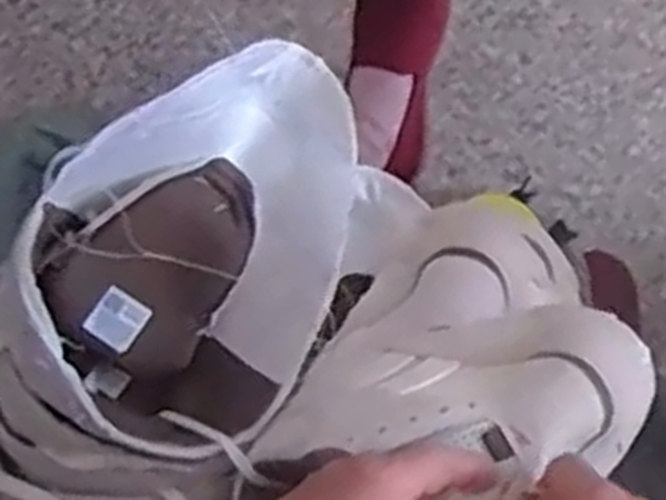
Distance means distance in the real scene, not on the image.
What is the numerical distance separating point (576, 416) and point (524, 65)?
670 mm

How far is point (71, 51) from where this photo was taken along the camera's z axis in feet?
3.761

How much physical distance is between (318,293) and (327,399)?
5.4 cm

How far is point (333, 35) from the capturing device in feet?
3.876

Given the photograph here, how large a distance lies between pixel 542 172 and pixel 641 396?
1.889 feet

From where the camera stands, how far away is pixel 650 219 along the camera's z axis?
1079 millimetres

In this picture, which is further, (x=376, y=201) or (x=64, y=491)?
(x=376, y=201)

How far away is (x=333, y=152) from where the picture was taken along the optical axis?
1.814ft

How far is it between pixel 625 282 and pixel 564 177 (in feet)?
0.394

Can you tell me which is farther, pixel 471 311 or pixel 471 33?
pixel 471 33

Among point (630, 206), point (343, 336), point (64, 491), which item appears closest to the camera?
point (64, 491)

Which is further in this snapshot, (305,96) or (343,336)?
(343,336)

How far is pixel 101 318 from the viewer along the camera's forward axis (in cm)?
55.8

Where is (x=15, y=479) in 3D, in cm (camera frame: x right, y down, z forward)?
(-15.6, 11.3, 53.8)

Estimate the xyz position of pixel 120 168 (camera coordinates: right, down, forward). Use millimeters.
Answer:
(-103, -39, 536)

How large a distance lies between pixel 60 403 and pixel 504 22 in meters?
0.778

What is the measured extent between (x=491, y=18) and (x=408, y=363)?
677 mm

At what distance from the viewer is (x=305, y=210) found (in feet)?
1.834

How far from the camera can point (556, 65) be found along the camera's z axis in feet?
3.748

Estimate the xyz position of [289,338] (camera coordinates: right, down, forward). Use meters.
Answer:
(-0.022, 0.045, 0.563)

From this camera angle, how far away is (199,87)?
52.2 centimetres

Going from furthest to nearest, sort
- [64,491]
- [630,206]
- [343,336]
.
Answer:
[630,206] → [343,336] → [64,491]

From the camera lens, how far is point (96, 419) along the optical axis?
505 millimetres
